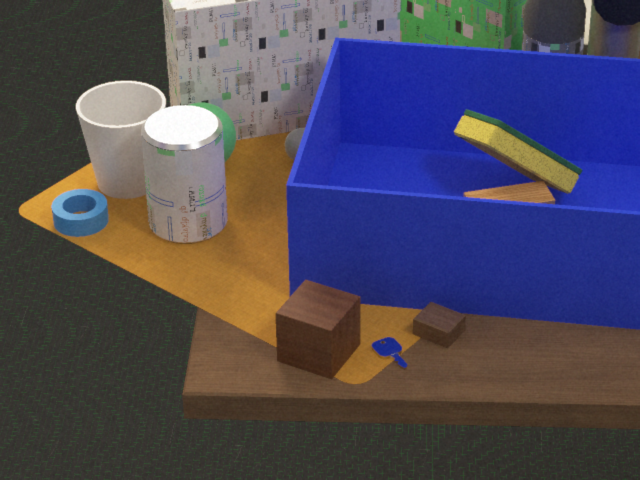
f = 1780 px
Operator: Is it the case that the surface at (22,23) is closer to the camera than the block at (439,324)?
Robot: No
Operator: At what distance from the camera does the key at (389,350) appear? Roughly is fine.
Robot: 1.5 m from the camera.
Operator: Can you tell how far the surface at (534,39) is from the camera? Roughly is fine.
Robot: I'd estimate 1.7 m.
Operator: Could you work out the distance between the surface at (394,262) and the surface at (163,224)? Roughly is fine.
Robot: Straight line: 0.2 m.
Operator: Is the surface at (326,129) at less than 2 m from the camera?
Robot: Yes
